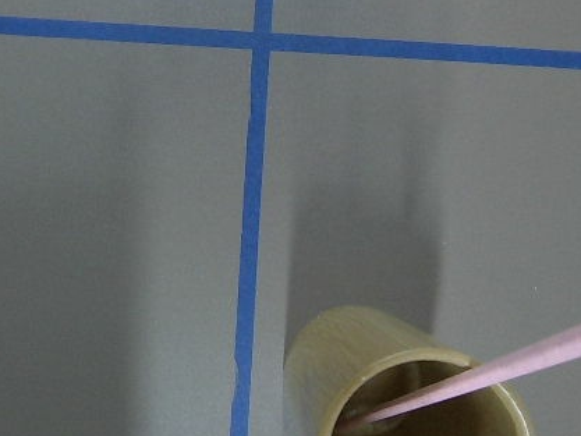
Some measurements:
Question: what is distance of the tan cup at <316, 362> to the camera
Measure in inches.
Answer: around 11.6 in

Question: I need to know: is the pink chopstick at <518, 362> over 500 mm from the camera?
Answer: no

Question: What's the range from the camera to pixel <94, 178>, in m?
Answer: around 0.355 m

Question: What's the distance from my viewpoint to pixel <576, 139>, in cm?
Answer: around 38.2 cm

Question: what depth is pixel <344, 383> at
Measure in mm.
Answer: around 249 mm

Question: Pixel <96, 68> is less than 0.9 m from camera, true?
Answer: yes

